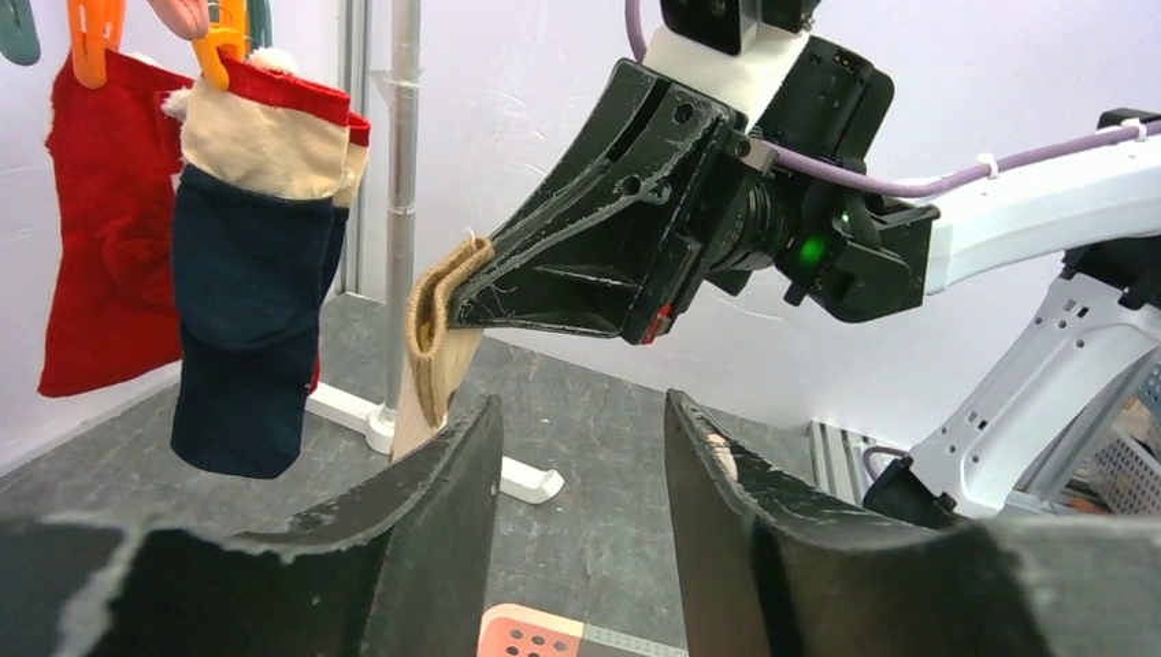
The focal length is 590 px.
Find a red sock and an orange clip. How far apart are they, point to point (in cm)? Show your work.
Red sock: at (110, 341), depth: about 38.6 cm
Orange clip: at (223, 40), depth: about 26.6 cm
Difference in the image plane: about 20.4 cm
Depth difference = 38.6 - 26.6 = 12.0 cm
Distance = sqrt(difference in the image plane^2 + depth difference^2) = sqrt(20.4^2 + 12.0^2) = 23.7 cm
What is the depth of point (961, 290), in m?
0.72
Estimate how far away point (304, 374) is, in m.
0.37
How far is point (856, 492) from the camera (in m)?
0.71
